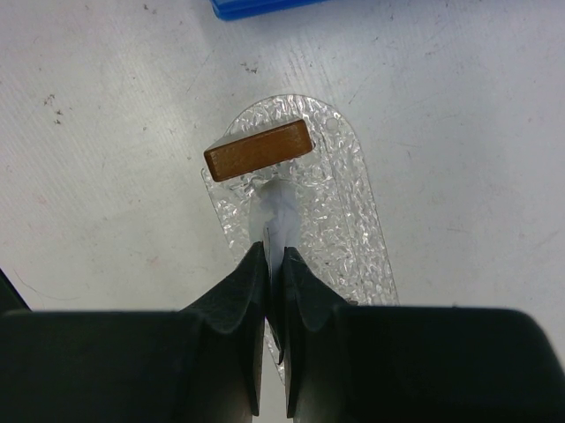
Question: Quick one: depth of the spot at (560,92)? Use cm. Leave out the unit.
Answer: 26.5

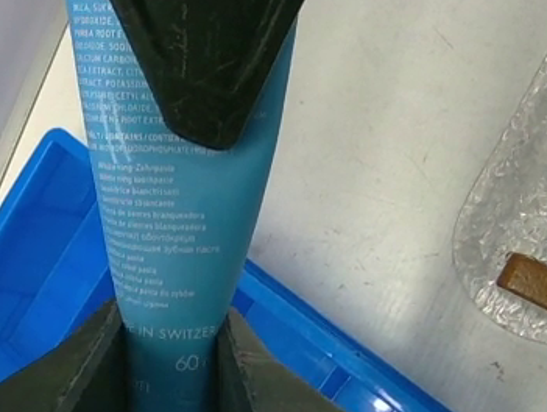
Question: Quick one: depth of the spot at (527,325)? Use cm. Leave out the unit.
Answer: 38.1

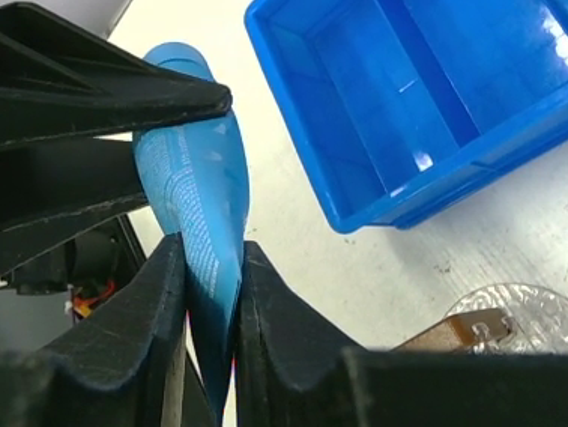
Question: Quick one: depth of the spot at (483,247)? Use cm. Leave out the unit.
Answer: 42.5

